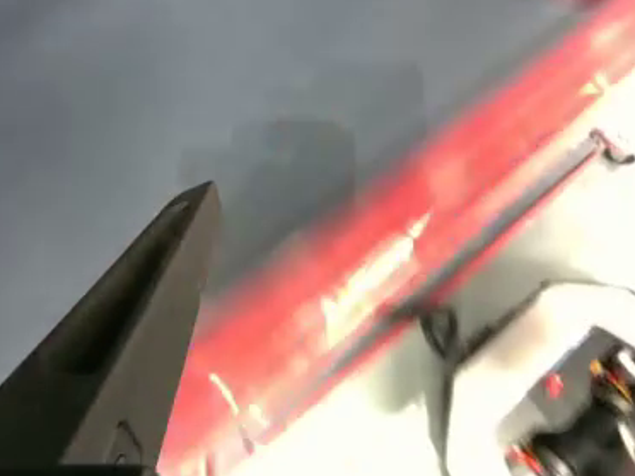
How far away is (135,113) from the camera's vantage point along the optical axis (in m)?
0.233

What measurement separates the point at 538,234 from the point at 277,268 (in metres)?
1.039

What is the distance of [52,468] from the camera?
0.225 feet

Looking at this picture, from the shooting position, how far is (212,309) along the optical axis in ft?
0.683

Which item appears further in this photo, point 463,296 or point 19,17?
point 463,296

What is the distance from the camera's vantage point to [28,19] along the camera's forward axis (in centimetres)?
24.8

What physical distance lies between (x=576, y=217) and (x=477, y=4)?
103.2cm

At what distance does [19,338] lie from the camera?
0.703 feet

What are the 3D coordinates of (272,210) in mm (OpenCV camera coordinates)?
(-16, -10, 216)

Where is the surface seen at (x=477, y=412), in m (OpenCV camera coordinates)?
(0.270, 0.294, 0.915)

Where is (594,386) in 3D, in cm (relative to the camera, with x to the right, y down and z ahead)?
(49.6, 26.7, 94.3)

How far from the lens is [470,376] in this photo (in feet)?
3.006

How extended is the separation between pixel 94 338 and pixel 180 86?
0.164 m

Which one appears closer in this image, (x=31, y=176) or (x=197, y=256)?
(x=197, y=256)

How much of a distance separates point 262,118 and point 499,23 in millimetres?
108

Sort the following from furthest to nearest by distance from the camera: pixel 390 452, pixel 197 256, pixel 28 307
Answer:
pixel 390 452
pixel 28 307
pixel 197 256

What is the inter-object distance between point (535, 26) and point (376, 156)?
0.091m

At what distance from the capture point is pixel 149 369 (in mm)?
94

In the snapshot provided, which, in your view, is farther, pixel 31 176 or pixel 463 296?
pixel 463 296

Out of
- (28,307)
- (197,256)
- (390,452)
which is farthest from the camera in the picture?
(390,452)

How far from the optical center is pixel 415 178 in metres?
0.217

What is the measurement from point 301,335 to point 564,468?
88.4 cm

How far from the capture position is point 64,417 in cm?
7.5
